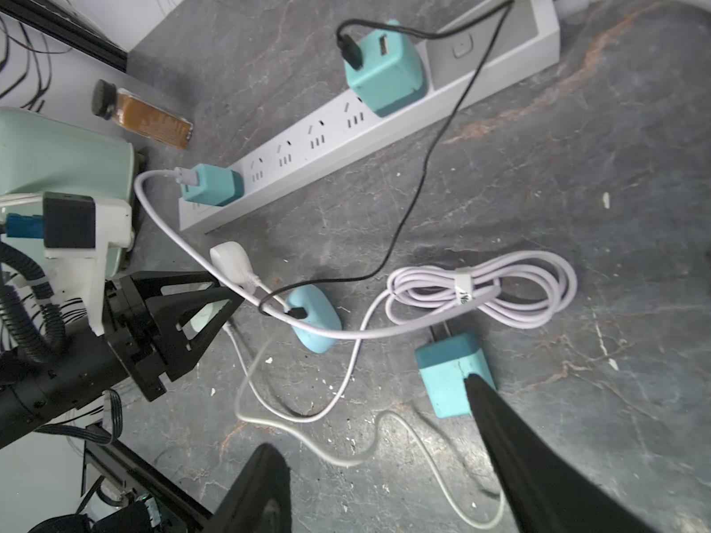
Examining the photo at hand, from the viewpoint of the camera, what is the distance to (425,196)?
0.263 meters

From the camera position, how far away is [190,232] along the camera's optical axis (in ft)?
1.356

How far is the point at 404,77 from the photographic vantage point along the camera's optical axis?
0.685ft

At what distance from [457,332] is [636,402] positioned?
0.109m

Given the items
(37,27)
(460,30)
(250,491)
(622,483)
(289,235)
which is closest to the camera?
(250,491)

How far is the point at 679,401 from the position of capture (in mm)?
159

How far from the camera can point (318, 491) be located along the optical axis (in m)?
0.259

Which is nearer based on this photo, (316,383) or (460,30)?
(460,30)

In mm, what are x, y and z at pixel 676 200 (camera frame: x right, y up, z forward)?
(202, 39, 177)

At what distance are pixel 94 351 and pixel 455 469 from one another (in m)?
0.274

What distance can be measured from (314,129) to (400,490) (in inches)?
12.18

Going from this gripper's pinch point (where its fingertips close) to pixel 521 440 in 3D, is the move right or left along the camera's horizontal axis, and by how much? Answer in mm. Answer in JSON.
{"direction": "right", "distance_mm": 30}

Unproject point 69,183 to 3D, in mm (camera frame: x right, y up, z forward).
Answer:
(-436, 119, 481)

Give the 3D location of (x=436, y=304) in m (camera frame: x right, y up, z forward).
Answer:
(0.064, -0.028, 0.230)

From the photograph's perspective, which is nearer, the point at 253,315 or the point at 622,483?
the point at 622,483

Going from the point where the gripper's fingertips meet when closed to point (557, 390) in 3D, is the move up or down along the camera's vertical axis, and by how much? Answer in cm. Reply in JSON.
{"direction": "down", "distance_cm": 2.5}

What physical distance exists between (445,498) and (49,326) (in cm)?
29.6

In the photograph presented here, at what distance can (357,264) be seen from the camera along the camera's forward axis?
0.286 m

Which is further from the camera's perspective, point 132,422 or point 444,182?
point 132,422

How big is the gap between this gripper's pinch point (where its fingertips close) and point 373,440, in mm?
170

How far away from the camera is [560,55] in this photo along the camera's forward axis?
0.737 feet

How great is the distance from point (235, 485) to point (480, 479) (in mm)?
58

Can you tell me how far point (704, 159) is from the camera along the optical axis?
174 mm

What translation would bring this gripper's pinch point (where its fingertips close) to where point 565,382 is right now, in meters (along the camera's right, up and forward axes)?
(0.131, -0.020, 0.092)

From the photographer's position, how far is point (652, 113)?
191 mm

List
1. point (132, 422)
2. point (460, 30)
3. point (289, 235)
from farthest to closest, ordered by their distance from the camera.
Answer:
point (132, 422) > point (289, 235) > point (460, 30)

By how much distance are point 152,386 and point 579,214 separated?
0.337 m
